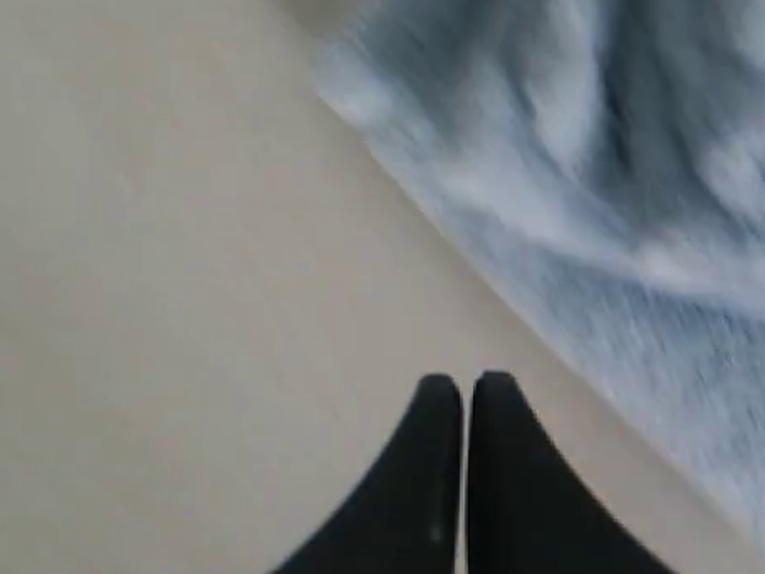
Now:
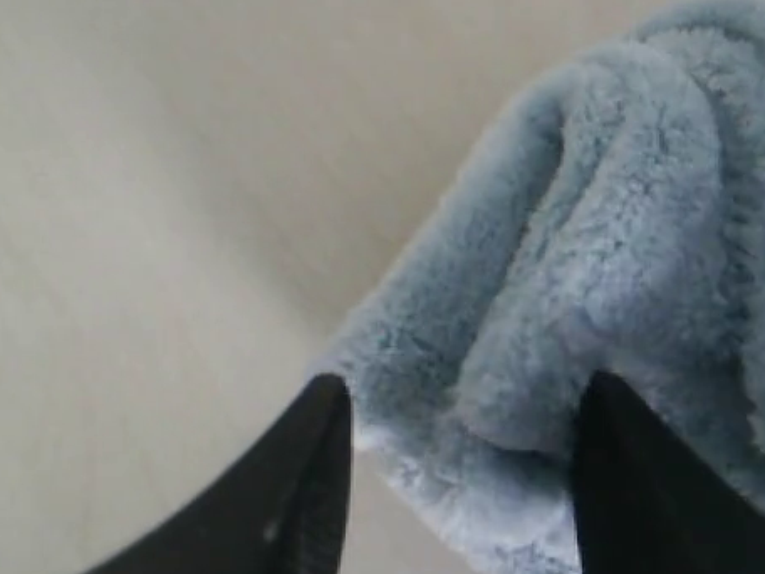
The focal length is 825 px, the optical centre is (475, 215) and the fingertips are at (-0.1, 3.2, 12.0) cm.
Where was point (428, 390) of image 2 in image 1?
[418, 68]
